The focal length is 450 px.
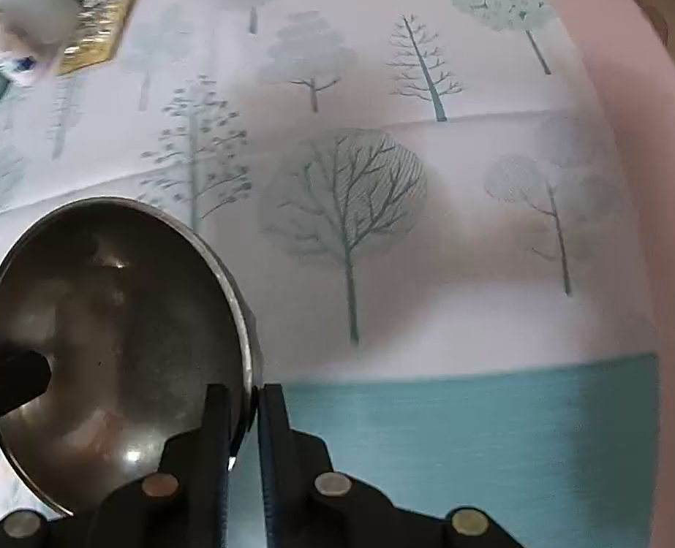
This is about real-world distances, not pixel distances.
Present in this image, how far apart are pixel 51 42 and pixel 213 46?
0.658 feet

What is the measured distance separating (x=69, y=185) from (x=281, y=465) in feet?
1.01

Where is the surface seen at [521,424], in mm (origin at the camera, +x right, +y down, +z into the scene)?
(96, 74, 205)

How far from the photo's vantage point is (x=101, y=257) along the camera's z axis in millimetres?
144

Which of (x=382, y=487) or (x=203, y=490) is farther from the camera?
(x=382, y=487)

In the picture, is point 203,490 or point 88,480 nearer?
point 203,490

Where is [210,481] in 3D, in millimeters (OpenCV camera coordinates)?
(-24, 42, 79)

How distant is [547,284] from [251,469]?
0.608 ft

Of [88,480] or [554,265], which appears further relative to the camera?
[554,265]

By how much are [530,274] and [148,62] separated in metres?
0.32

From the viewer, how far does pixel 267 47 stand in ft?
0.96

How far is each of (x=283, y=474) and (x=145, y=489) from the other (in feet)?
0.09

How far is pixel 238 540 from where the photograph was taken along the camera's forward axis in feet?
0.69

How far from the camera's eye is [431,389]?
0.714 feet

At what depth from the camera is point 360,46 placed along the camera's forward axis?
0.28 meters

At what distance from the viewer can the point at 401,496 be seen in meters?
0.21

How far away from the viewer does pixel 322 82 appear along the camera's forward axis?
0.28 metres

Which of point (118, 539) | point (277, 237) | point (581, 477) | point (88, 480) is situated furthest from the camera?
point (277, 237)

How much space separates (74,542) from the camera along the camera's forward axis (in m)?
0.06

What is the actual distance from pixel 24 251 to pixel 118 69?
0.875 feet

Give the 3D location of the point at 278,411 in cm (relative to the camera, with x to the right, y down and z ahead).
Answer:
(-1.3, 3.3, 10.3)

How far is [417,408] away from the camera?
0.22m

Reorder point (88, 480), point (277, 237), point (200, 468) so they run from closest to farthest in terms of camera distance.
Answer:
point (200, 468) → point (88, 480) → point (277, 237)
